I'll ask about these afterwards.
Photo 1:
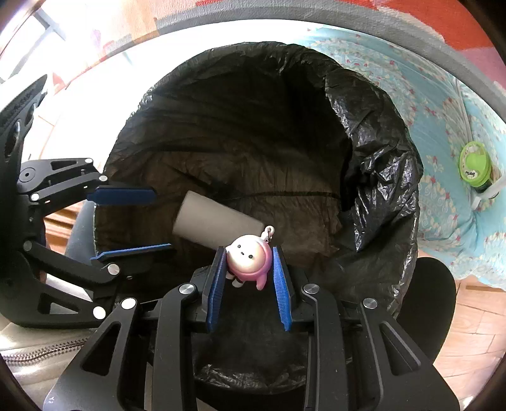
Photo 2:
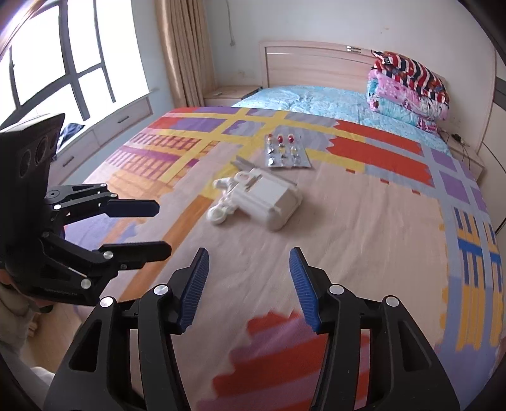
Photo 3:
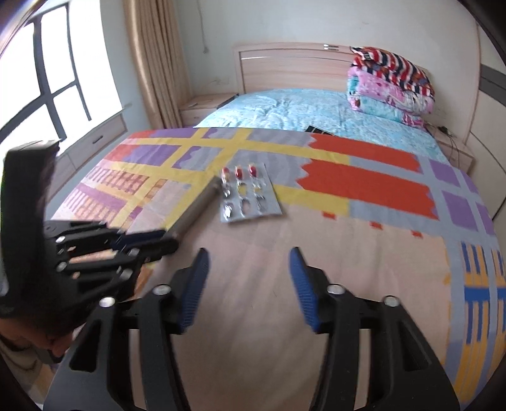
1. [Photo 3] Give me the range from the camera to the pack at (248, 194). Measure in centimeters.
The scene depth at the pack at (248, 194) is 21.0 centimetres.
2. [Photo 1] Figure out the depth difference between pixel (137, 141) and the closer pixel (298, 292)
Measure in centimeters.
The camera's distance to pixel (137, 141) is greater than its distance to pixel (298, 292) by 6.3 centimetres.
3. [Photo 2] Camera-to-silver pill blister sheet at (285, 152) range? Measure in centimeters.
From the look of it, the silver pill blister sheet at (285, 152) is 26.9 centimetres from the camera.
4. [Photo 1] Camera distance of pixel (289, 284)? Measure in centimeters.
From where the picture was taken, pixel (289, 284) is about 8.3 centimetres away.
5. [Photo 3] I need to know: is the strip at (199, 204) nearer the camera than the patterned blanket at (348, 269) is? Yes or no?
No
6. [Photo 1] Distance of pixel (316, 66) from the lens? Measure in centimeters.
Relative to the camera, pixel (316, 66) sits at a depth of 8.5 centimetres.
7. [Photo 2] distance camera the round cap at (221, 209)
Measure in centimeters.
From the look of it, the round cap at (221, 209) is 20.0 centimetres from the camera.
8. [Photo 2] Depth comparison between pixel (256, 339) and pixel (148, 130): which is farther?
Of the two, pixel (256, 339) and pixel (148, 130), the farther is pixel (148, 130).
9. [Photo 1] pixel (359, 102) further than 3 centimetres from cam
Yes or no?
Yes
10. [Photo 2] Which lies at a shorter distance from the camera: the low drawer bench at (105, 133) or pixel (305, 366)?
Depth-wise, of the low drawer bench at (105, 133) and pixel (305, 366), the nearer is pixel (305, 366).
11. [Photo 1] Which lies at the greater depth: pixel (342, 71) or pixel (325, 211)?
Comparing how far pixel (342, 71) and pixel (325, 211) are from the camera, the farther is pixel (325, 211).
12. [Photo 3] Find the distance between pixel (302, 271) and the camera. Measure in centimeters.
The camera is separated from pixel (302, 271) by 9.3 centimetres.
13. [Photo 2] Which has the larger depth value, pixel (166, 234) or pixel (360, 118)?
Out of pixel (166, 234) and pixel (360, 118), the one further from the camera is pixel (360, 118).
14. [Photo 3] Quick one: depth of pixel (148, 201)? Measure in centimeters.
Measured from the camera, pixel (148, 201) is 22.8 centimetres away.
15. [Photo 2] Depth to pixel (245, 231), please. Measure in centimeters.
The camera sees pixel (245, 231) at a depth of 19.0 centimetres.
